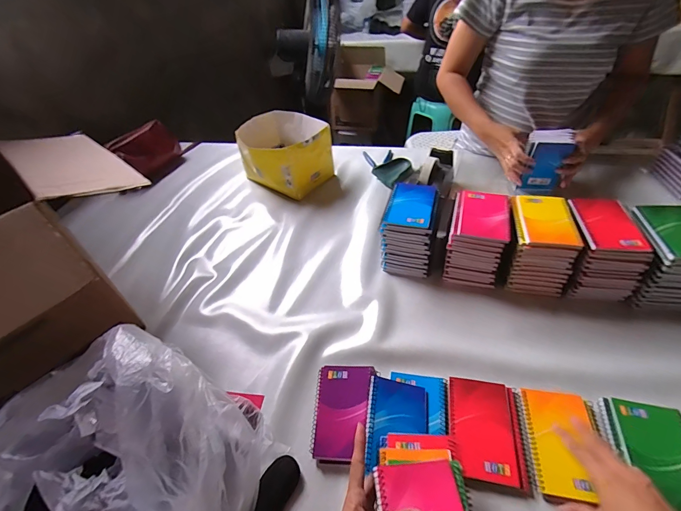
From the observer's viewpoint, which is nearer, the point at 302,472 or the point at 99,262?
the point at 302,472

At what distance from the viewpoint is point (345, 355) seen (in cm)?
56.0

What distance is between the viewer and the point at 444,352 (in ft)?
1.80

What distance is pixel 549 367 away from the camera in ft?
1.72

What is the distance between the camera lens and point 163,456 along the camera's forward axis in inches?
14.01

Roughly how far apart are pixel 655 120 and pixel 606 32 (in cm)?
169.9

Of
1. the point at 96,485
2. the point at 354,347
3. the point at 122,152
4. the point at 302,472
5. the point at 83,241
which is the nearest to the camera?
the point at 96,485

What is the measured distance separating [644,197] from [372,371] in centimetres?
74.3

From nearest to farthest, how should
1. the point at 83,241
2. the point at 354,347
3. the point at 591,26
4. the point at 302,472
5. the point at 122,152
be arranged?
the point at 302,472 → the point at 354,347 → the point at 591,26 → the point at 83,241 → the point at 122,152

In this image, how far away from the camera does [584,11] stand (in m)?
0.71

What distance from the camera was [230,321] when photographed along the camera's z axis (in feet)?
2.10

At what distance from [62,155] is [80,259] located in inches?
10.91

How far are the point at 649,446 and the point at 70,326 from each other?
81.7 cm

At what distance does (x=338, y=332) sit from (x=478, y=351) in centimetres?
23.1

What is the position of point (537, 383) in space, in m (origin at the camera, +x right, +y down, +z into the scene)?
(0.295, 0.191, 0.506)

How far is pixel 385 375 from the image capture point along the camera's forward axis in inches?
21.02

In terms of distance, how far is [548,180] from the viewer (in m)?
0.81

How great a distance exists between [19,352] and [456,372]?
25.29 inches

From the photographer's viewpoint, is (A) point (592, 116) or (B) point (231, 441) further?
(A) point (592, 116)

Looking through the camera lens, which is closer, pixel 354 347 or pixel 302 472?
pixel 302 472

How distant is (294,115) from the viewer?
3.136ft

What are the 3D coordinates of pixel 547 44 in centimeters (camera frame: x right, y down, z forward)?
(44.7, -45.4, 73.0)

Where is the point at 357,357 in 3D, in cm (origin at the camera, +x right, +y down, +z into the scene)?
(2.8, 16.7, 55.5)
